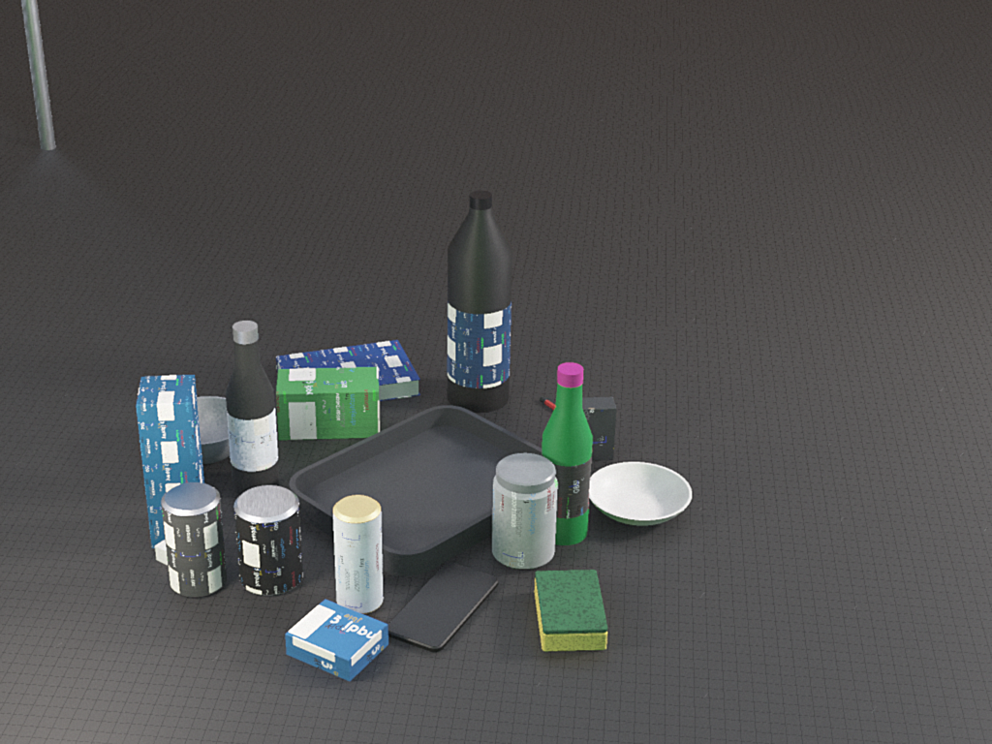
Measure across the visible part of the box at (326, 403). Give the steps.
Real size: about 9.5 cm
Edge pixels: (326, 369), (328, 438)
Apparent size = sqrt((328 - 326)^2 + (438 - 369)^2) = 69 px
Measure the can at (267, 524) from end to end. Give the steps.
Real size: about 12.6 cm
Edge pixels: (265, 485), (271, 595)
Apparent size = sqrt((271 - 265)^2 + (595 - 485)^2) = 110 px
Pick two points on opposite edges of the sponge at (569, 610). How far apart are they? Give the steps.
Real size: about 7.5 cm
Edge pixels: (537, 611), (604, 609)
Apparent size = sqrt((604 - 537)^2 + (611 - 609)^2) = 67 px
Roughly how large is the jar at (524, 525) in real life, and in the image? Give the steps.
Real size: about 13.8 cm
Edge pixels: (523, 569), (526, 454)
Apparent size = sqrt((526 - 523)^2 + (569 - 454)^2) = 115 px
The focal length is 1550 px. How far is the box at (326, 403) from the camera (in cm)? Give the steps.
Depth = focal length * real size / apparent size = 1550 * 9.5 / 69 = 213.4 cm
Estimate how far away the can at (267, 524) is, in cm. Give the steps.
Depth = focal length * real size / apparent size = 1550 * 12.6 / 110 = 177.5 cm
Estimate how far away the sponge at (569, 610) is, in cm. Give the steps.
Depth = focal length * real size / apparent size = 1550 * 7.5 / 67 = 173.5 cm
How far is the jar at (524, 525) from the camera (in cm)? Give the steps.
Depth = focal length * real size / apparent size = 1550 * 13.8 / 115 = 186.0 cm
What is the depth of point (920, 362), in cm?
232.4
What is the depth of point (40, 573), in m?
1.829
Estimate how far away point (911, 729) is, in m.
1.620
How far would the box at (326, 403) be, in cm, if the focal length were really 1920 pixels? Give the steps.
Depth = focal length * real size / apparent size = 1920 * 9.5 / 69 = 264.3 cm
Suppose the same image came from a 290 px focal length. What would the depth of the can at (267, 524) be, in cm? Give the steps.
Depth = focal length * real size / apparent size = 290 * 12.6 / 110 = 33.2 cm
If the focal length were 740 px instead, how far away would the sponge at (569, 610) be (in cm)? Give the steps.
Depth = focal length * real size / apparent size = 740 * 7.5 / 67 = 82.8 cm
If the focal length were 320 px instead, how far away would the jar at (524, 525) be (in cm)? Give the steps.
Depth = focal length * real size / apparent size = 320 * 13.8 / 115 = 38.4 cm
